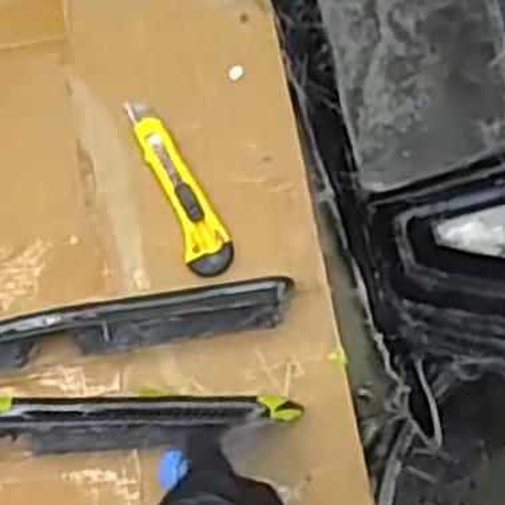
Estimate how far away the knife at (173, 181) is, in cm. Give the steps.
Opposite edges: (143, 105), (213, 278)
Physical size across the view ≈ 15.4 cm
Size in the image = √((213 - 143)² + (278 - 105)²) = 187 px
Focal length ≈ 960 px
Distance = focal length · physical size / size in the image = 960 · 15.4 / 187 = 79.1 cm
